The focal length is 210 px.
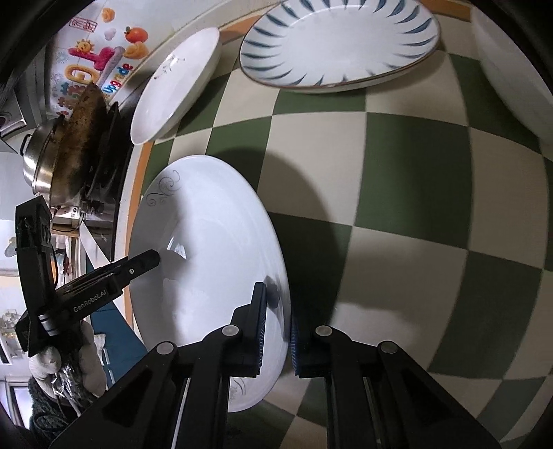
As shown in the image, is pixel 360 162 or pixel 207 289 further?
pixel 207 289

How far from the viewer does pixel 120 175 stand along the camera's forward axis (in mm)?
338

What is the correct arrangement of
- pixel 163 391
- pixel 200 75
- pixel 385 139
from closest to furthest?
pixel 163 391 → pixel 385 139 → pixel 200 75

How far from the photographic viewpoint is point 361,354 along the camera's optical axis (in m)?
0.064

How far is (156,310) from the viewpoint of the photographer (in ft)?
0.613

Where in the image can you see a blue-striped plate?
[339,45]

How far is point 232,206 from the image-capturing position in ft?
0.454

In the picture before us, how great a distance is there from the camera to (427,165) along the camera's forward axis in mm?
99

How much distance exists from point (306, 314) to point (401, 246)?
0.225ft

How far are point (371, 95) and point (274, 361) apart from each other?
0.179m

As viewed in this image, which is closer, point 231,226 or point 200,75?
point 231,226

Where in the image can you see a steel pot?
(38, 155)

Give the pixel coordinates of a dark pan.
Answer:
(80,138)

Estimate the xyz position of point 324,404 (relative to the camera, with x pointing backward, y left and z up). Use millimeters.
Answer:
(-121, -37, -129)

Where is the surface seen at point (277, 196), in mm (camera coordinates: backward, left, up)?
(-151, -1, 28)

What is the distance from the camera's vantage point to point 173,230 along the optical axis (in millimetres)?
181

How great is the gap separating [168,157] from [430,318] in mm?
307

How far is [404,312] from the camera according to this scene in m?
0.103

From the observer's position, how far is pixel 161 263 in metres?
0.190

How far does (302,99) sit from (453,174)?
12.2 centimetres

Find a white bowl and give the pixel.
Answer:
(512, 76)
